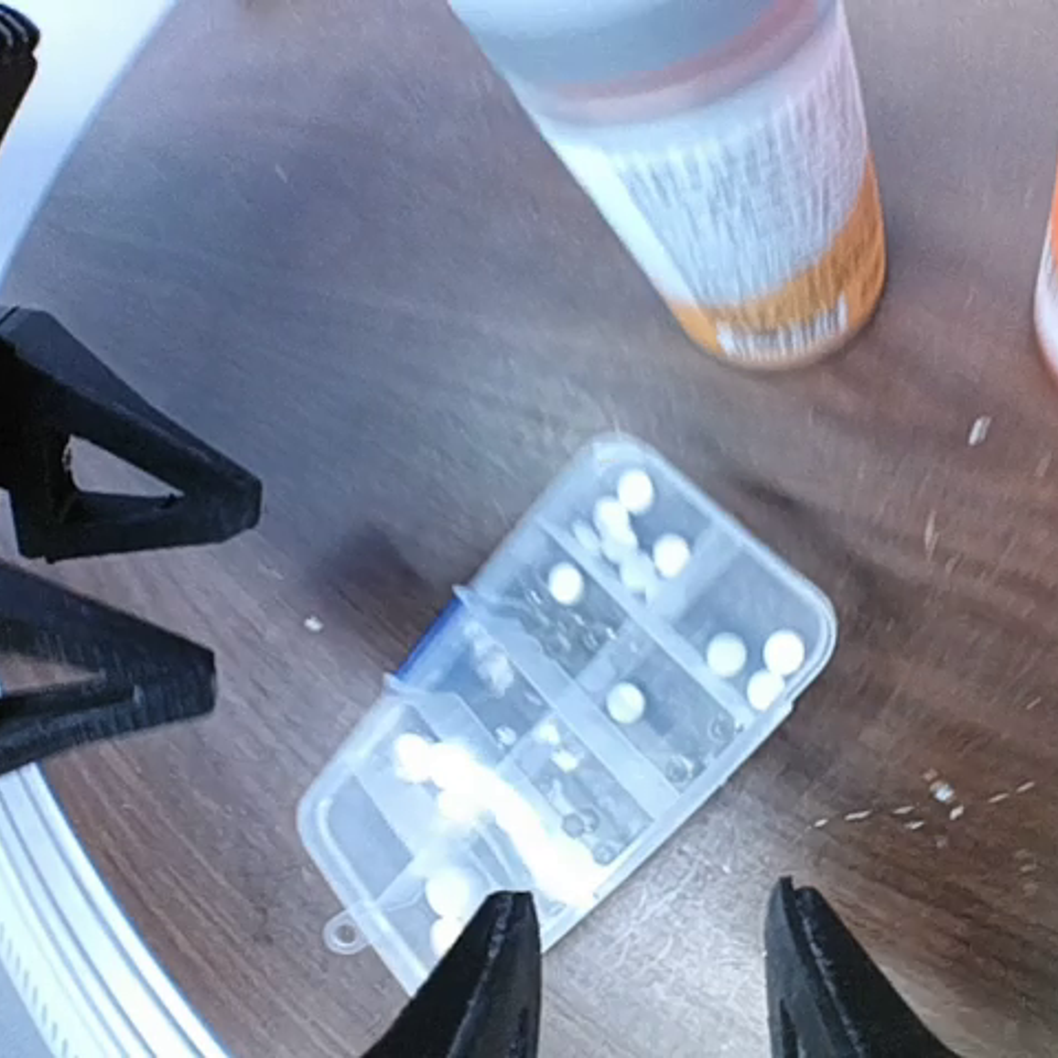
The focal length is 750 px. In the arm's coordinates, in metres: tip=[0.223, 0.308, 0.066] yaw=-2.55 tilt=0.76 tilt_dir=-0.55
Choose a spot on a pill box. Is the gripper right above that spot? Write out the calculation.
Pill box: at (563, 721)
Where the gripper would land: (753, 854)
Offset right in the image ≈ -0.042 m
Offset up in the image ≈ 0.029 m
Image right, in the arm's axes = (cos(yaw), sin(yaw)) = (cos(-2.55), sin(-2.55)) = (-0.830, -0.558)
Image up, in the arm's axes = (-sin(yaw), cos(yaw)) = (0.558, -0.830)
Move = offset right * image right + offset up * image up = -0.042 * (-0.830, -0.558) + 0.029 * (0.558, -0.830) = (0.051, -0.001) m
New position = tip + move = (0.223, 0.308) + (0.051, -0.001) = (0.274, 0.307) m
Length of the move = sqrt(0.051^2 + (-0.001)^2) = 0.051 m
Lined up (within 0.02 m)? 0.051 >= 0.02, so no
